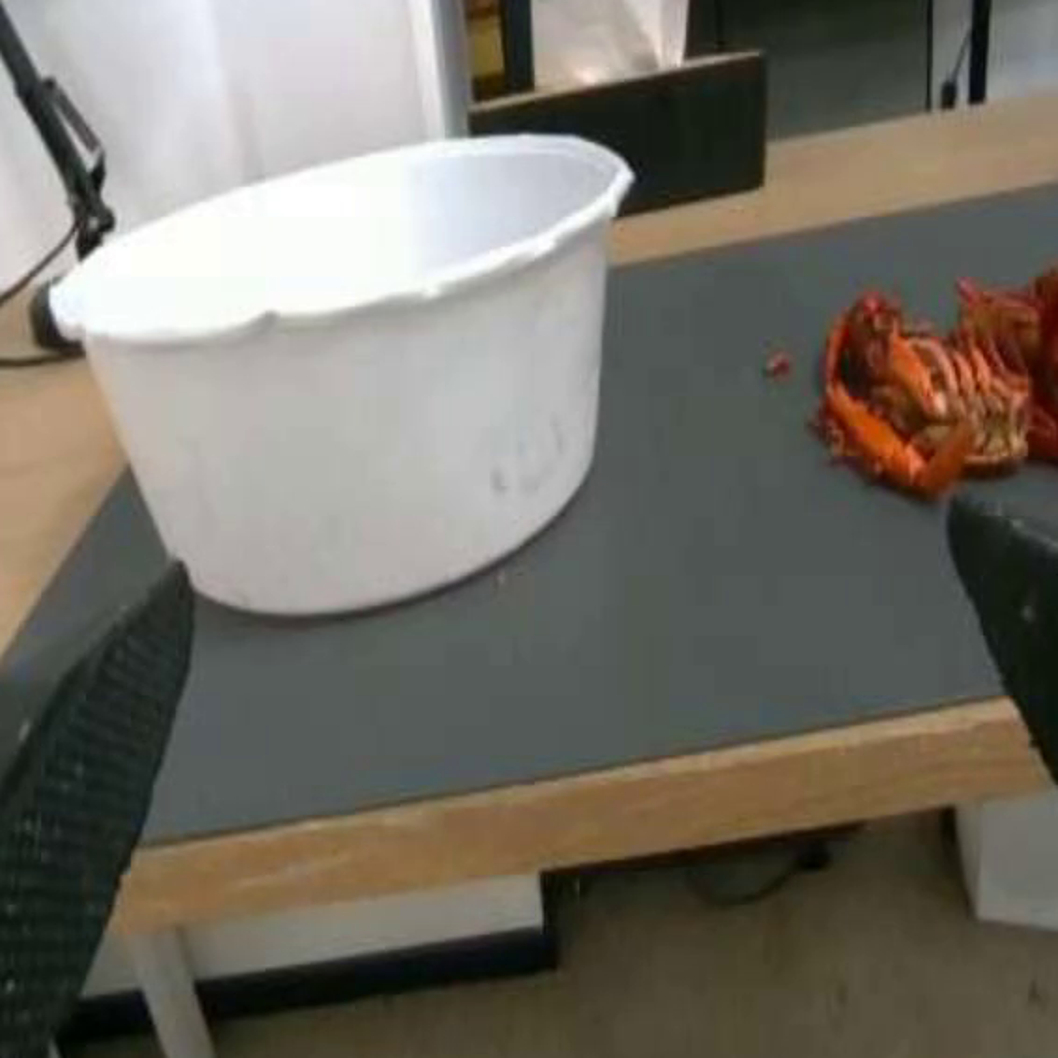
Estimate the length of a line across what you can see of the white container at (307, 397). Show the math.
True size ≈ 17.9 cm
Edges: (130, 457), (602, 299)
Size in pixels = √((602 - 130)² + (457 - 299)²) = 498 px
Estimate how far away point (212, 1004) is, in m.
1.127
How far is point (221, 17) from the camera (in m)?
0.787
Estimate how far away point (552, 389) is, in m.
0.343
